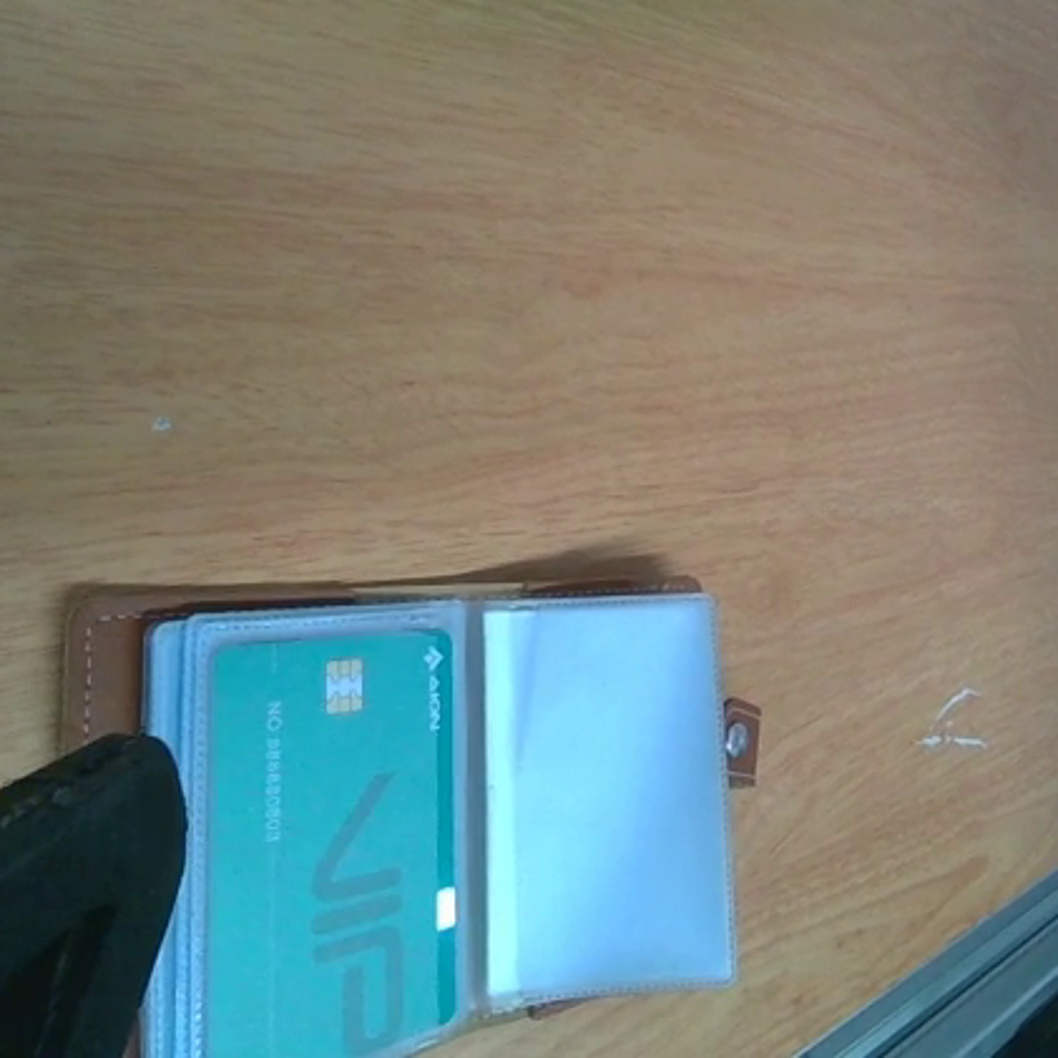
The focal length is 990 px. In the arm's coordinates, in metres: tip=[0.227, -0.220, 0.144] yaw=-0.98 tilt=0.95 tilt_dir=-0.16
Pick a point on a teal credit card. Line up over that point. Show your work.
Teal credit card: at (330, 900)
Going straight down, the gripper lands at: (190, 711)
Offset right in the image ~ 0.031 m
Offset up in the image ~ -0.039 m
Image right, in the arm's axes = (cos(yaw), sin(yaw)) = (cos(-0.98), sin(-0.98)) = (0.557, -0.830)
Image up, in the arm's axes = (-sin(yaw), cos(yaw)) = (0.830, 0.557)
Move = offset right * image right + offset up * image up = 0.031 * (0.557, -0.830) + (-0.039) * (0.830, 0.557) = (-0.015, -0.047) m
New position = tip + move = (0.227, -0.220) + (-0.015, -0.047) = (0.212, -0.267) m
Distance to move = sqrt((-0.015)**2 + (-0.047)**2) = 0.049 m
Lined up before moving (within 0.02 m)? 0.049 >= 0.02, so no
